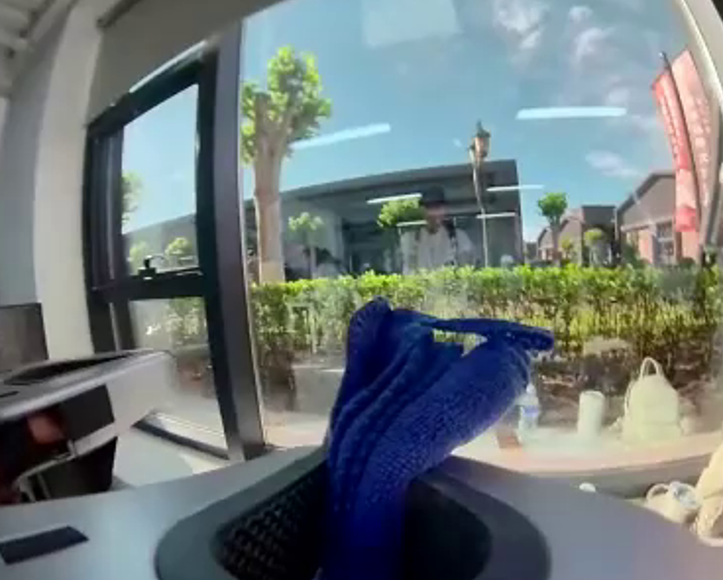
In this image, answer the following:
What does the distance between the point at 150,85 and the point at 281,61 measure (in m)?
0.59

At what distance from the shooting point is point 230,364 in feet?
2.94

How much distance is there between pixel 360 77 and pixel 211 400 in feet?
4.26

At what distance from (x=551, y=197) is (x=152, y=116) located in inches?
60.51

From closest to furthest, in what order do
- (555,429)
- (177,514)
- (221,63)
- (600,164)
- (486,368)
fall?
1. (177,514)
2. (486,368)
3. (600,164)
4. (555,429)
5. (221,63)

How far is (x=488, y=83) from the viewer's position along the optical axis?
71.9 centimetres

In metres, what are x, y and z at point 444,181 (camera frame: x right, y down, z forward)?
(0.231, -0.300, 0.786)

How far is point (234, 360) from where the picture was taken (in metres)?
0.92

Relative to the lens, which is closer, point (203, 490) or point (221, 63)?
point (203, 490)

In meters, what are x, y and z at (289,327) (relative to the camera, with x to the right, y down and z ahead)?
(-0.236, 0.123, 0.960)

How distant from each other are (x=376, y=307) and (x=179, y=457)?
1.30 metres

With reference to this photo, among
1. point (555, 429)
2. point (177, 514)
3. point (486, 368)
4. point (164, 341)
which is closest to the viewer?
point (177, 514)

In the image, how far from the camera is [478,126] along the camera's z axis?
74.4 cm

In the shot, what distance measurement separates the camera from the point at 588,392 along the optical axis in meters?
0.71

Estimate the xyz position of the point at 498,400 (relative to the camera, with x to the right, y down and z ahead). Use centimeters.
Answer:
(4.2, 3.3, 8.3)

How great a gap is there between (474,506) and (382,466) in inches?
1.02

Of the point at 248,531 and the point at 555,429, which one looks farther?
the point at 555,429

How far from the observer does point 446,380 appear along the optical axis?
84 mm

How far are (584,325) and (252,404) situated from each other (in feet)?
3.55

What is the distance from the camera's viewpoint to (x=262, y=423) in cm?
100.9

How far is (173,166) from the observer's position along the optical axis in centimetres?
101.9

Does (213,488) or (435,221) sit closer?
(213,488)

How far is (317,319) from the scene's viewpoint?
93.0cm
